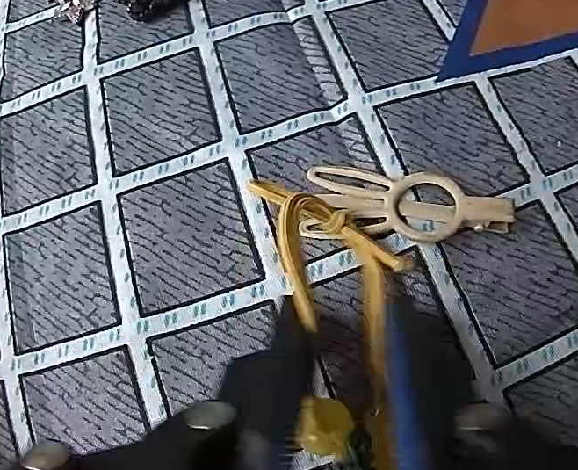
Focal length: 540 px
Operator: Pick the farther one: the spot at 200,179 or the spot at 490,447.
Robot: spot at 200,179
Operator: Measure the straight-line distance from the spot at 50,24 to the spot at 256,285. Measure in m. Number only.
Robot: 0.129
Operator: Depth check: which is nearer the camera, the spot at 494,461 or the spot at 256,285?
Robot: spot at 494,461
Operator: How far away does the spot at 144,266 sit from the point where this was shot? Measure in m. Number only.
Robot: 0.140
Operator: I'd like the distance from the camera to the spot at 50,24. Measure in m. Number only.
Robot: 0.179
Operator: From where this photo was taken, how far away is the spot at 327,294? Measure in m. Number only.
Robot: 0.133
